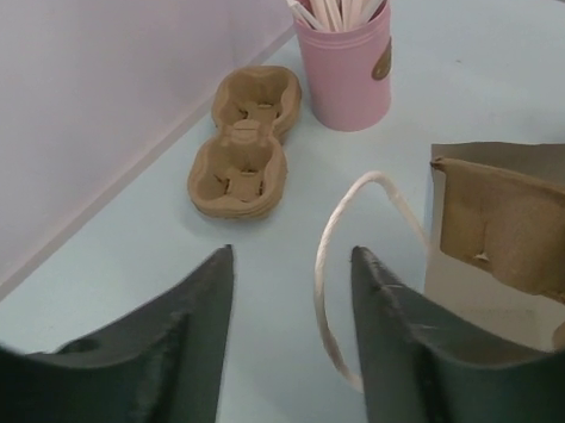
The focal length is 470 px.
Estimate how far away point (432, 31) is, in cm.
66.7
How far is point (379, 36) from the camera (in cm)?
49.8
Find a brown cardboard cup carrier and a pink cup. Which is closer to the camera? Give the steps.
Brown cardboard cup carrier: at (534, 231), depth ≈ 18.8 cm
Pink cup: at (346, 64), depth ≈ 50.9 cm
Compare the depths: 18.8 < 50.9
Closer to the camera: brown cardboard cup carrier
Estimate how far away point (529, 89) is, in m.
0.582
